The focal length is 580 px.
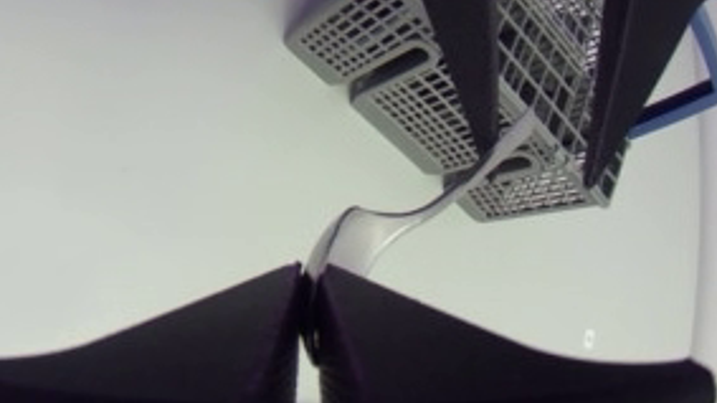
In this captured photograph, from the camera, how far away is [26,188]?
269mm

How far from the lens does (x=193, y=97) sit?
33.0 cm

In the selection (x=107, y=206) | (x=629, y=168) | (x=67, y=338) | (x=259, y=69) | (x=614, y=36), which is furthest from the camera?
(x=629, y=168)

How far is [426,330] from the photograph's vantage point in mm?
66

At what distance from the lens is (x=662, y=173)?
65.4 cm

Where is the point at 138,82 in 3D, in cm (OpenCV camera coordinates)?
(-12.7, -6.7, 31.1)

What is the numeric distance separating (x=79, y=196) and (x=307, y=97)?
162 millimetres

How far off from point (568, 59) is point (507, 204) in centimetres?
11.5

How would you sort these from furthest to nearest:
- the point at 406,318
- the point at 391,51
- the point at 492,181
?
the point at 492,181 → the point at 391,51 → the point at 406,318

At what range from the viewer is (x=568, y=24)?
0.356 metres

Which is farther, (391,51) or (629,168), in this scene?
(629,168)

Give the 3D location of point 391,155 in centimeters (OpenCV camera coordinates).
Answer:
(2.3, -3.2, 40.9)

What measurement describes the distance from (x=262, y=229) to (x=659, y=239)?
50.8cm

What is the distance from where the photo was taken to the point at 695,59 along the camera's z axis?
0.788m

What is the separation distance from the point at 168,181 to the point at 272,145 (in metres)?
0.072

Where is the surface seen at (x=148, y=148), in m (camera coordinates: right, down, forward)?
(-0.119, -0.029, 0.311)

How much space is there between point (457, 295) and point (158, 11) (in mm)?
291

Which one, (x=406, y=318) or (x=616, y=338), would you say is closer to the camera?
(x=406, y=318)

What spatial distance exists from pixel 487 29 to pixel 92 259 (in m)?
0.240

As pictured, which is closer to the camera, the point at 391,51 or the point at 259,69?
the point at 391,51

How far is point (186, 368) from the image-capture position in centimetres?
5.3

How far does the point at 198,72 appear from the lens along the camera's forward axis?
13.15 inches

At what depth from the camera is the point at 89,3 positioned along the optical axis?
11.70 inches
